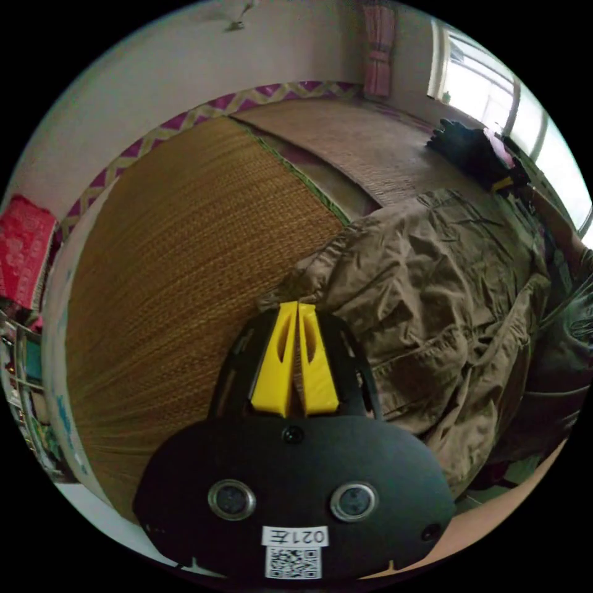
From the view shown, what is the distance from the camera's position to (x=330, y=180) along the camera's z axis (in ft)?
1.165

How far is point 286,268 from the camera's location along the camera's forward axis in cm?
26.8

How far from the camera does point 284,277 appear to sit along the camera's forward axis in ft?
0.852

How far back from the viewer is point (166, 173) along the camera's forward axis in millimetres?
471

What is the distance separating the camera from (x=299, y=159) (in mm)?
407

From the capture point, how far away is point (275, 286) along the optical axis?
0.843 feet

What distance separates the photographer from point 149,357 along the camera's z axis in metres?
0.240

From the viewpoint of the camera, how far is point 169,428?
19.7cm

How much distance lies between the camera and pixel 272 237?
293 mm
